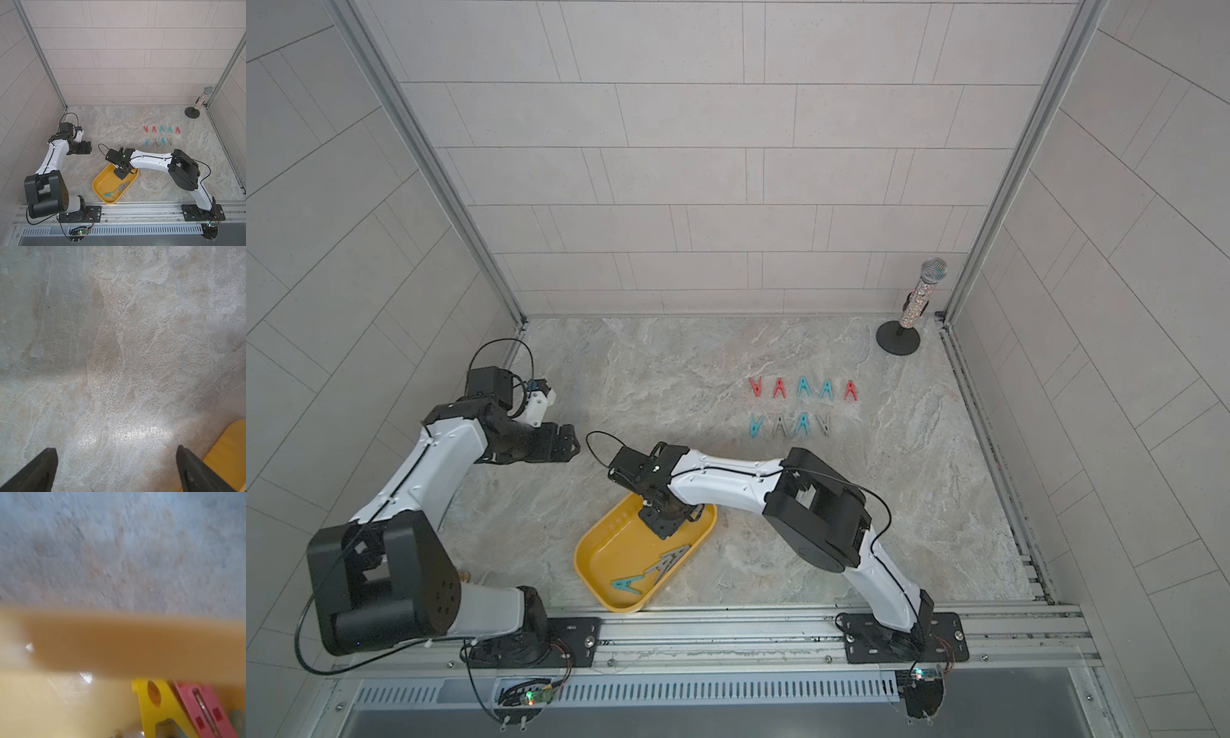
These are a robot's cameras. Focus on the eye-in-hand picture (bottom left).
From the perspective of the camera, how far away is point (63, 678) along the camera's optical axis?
89mm

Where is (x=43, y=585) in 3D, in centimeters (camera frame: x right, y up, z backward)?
(-3.4, 1.1, -8.8)

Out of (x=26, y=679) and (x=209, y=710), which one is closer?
(x=209, y=710)

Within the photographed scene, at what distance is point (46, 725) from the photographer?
0.091m

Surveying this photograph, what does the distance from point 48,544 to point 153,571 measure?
45 millimetres

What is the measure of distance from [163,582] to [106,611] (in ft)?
0.092

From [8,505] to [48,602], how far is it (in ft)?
0.124

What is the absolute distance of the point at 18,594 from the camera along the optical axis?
3.55 inches

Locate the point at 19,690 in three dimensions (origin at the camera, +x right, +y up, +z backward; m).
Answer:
(-0.049, -0.034, -0.092)

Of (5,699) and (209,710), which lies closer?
(209,710)

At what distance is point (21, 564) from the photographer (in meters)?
0.088

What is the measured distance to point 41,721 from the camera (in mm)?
91

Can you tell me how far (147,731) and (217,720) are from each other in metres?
0.031

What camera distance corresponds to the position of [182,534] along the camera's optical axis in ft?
0.258

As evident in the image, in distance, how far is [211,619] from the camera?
3.17 inches

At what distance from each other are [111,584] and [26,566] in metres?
0.037

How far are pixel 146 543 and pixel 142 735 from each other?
0.084 m

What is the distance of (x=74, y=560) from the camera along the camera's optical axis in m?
0.085

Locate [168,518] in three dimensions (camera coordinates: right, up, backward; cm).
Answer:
(1.9, 3.6, -7.9)

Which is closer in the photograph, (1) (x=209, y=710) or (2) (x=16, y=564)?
(1) (x=209, y=710)

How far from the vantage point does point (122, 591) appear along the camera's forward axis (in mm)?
84
